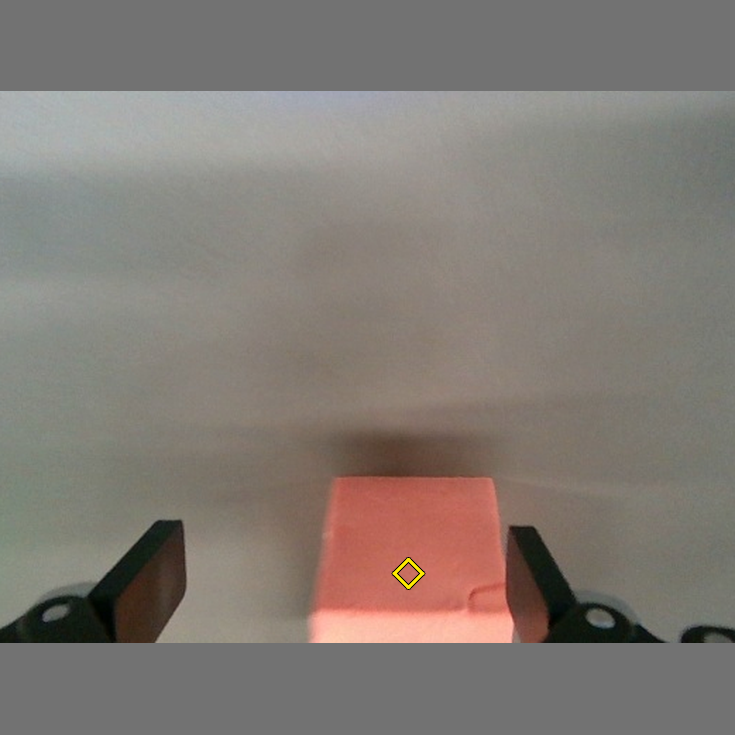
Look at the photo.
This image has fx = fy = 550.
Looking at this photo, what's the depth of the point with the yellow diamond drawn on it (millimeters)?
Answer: 169
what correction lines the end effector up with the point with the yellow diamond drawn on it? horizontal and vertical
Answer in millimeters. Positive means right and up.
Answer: 19, -8
